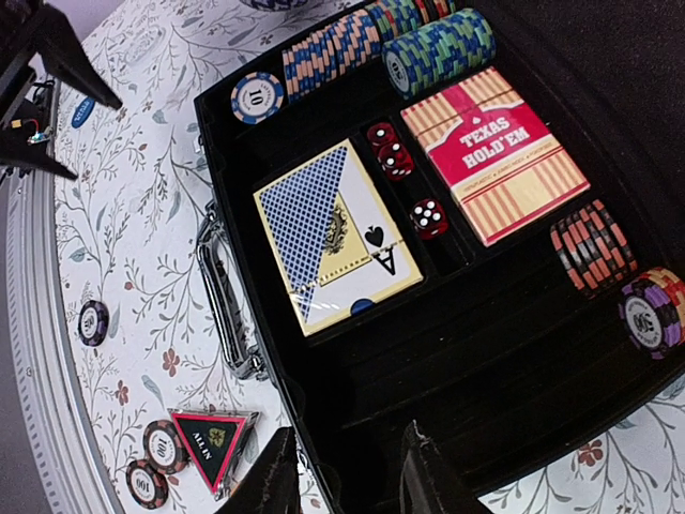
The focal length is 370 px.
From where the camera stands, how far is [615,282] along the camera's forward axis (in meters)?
0.134

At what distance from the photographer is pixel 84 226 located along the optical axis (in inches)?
11.85

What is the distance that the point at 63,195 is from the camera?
333mm

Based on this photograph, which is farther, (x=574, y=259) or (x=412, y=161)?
(x=412, y=161)

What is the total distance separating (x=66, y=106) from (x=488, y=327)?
23.35 inches

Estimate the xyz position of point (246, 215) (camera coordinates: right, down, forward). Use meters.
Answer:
(-0.054, -0.022, 0.198)

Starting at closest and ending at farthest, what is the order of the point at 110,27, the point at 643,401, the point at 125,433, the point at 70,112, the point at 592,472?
the point at 643,401 < the point at 592,472 < the point at 125,433 < the point at 70,112 < the point at 110,27

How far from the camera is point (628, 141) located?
0.136 metres

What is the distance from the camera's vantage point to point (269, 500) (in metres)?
0.061

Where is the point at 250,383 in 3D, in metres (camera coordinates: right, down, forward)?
(-0.056, 0.078, 0.207)

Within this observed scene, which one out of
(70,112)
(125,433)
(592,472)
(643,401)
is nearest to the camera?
(643,401)

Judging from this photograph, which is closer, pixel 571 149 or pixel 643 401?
pixel 643 401

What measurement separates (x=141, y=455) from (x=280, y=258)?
0.633 feet

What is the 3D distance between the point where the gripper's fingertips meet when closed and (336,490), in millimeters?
74

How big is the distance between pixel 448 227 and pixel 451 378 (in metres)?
0.074

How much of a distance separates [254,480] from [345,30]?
23.3 cm

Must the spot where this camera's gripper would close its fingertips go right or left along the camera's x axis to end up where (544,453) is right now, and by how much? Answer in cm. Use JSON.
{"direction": "right", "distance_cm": 8.5}

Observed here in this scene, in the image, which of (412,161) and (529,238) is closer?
(529,238)

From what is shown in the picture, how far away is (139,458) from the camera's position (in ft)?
0.714

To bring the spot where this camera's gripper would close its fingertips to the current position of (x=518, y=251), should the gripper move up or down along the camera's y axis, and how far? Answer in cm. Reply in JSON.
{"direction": "up", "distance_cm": 5.4}

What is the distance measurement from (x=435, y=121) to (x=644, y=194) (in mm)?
116

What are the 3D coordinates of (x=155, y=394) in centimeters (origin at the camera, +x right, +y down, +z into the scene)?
(-13.5, 10.1, 22.6)

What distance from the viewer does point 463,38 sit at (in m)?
0.176

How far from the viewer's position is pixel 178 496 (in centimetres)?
20.1

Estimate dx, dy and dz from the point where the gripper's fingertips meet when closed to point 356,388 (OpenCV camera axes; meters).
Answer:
(0.006, 0.017, 0.087)

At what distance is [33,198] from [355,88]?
448 millimetres

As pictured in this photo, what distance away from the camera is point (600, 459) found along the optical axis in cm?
13.7
